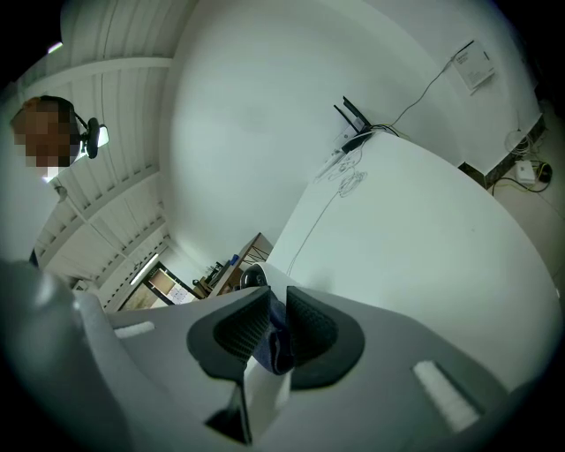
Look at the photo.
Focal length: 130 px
How far would I have to move to get from pixel x=177, y=290 to the router at pixel x=357, y=132 in a straight line? Round it. Spell it out.
Five hundred forty-seven centimetres

How far away does the router at pixel x=357, y=132 sit from the point where this was shot? Round it. Spell it out.
Fifty-one centimetres

Does pixel x=203, y=124 or pixel x=373, y=179 sit farther from the camera?
Pixel x=203, y=124

